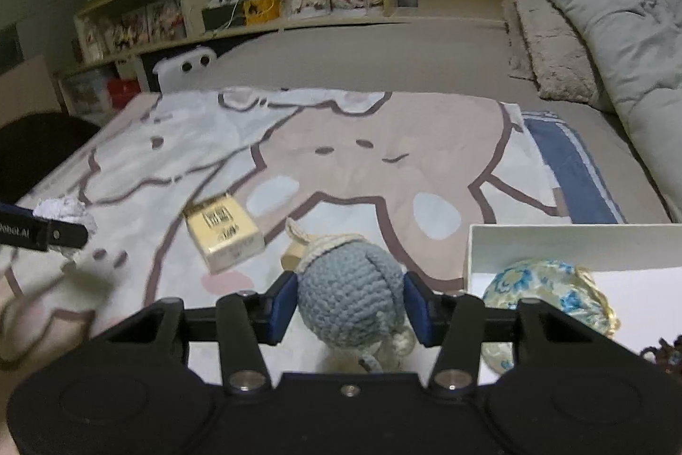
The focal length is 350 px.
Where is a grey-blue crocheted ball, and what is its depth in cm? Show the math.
Pixel: (351, 287)
Opposite edges: (302, 316), (403, 275)
Apparent span = sqrt((403 - 302)^2 + (316 - 275)^2) = 109 px
True span: about 4.1 cm
Distance from the camera = focal length * true span / apparent span = 350 * 4.1 / 109 = 13.2 cm
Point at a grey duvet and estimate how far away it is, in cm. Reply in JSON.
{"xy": [633, 44], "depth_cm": 39.3}
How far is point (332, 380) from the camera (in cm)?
5.6
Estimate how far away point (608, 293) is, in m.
0.217
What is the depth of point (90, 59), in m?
1.230
